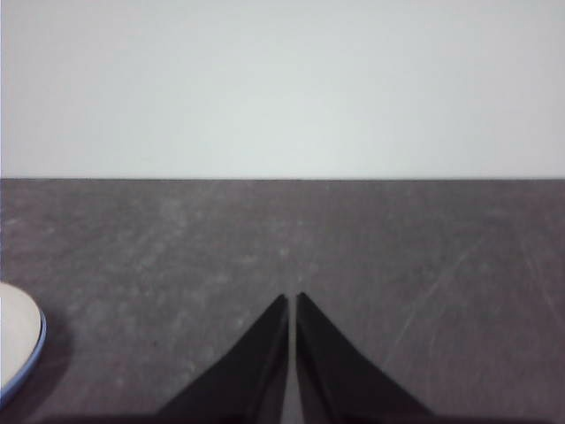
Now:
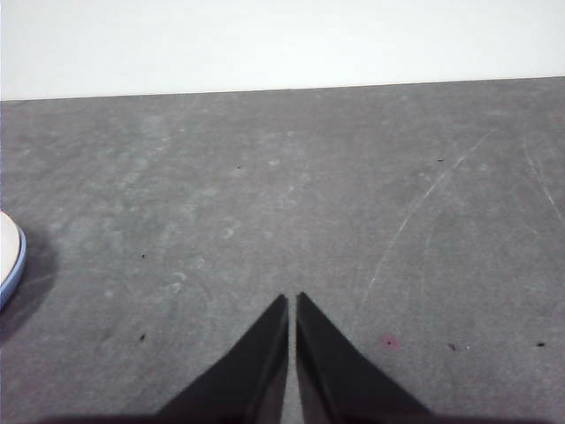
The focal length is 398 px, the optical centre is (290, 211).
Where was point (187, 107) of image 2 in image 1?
[204, 193]
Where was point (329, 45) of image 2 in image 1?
[338, 143]
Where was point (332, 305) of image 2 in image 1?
hidden
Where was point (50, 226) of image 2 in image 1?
[68, 308]
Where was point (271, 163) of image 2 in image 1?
[281, 252]
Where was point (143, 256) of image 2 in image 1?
[155, 343]
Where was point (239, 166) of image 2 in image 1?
[250, 254]
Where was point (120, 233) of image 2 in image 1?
[134, 318]
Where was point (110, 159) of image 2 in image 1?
[129, 242]
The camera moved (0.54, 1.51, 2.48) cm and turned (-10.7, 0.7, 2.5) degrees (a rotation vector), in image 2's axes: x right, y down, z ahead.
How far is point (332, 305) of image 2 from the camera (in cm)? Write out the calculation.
In image 1: hidden, so can't triangulate
Depth by eye ≈ 27.7 cm
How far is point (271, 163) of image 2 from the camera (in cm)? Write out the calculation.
In image 1: (281, 252)
Lens distortion: small
With the camera's turn undone = (281, 252) rotated by (10.7, -0.7, -2.5) degrees = (276, 178)
Shift in y = 178 - 163 = 15 px
Pixels from centre = 178 - 211 = -33 px
Depth = (focal length × move down - pixels from centre × move ahead) / shift = (398 × 1.51 - (-33) × 2.48) / 15 = (600.98 - (-81.84)) / 15 = 682.82 / 15 = 45.5 cm
